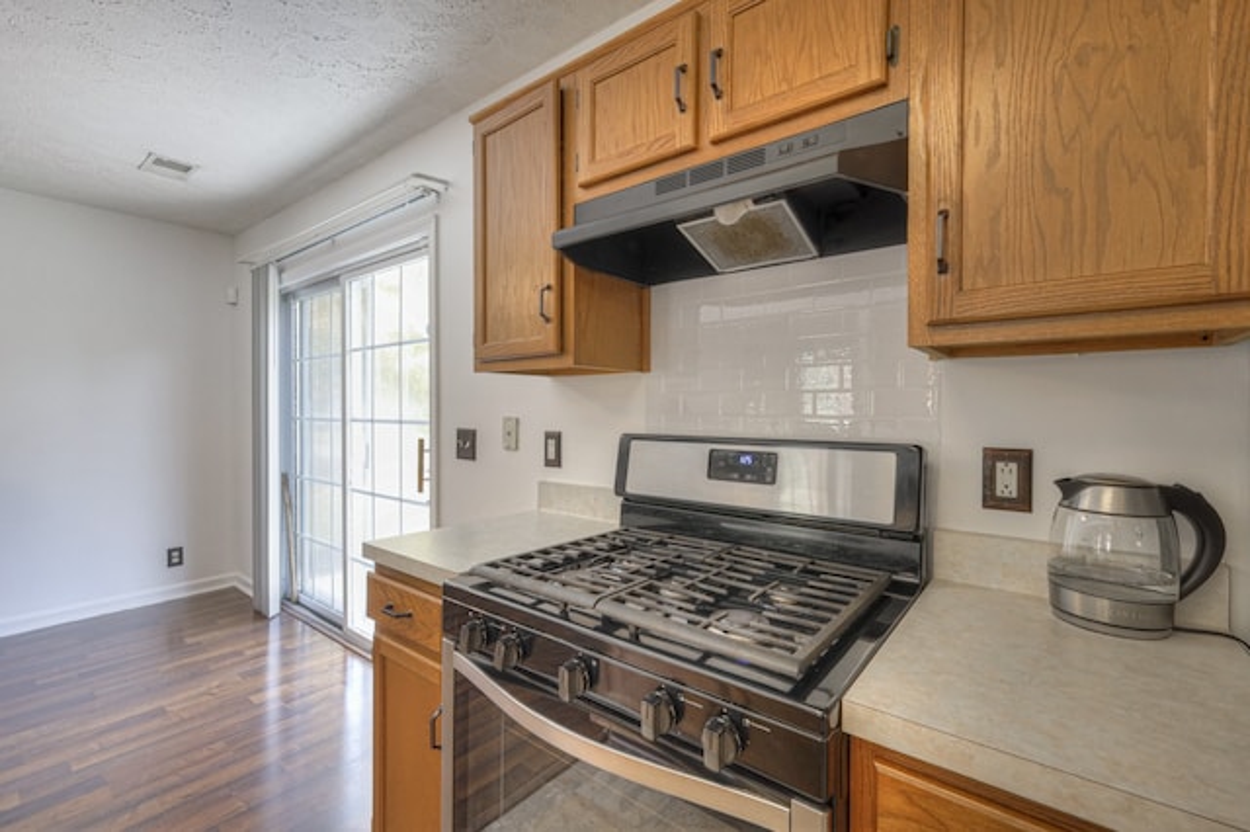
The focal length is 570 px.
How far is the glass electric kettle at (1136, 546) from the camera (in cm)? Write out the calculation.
Endpoints: (1048, 556), (1224, 556)
Actual size ≈ 28.1 cm
Size in the image = 1224 − 1048 = 176 px
Distance = focal length × actual size ÷ size in the image = 570 × 28.1 ÷ 176 = 91.0 cm
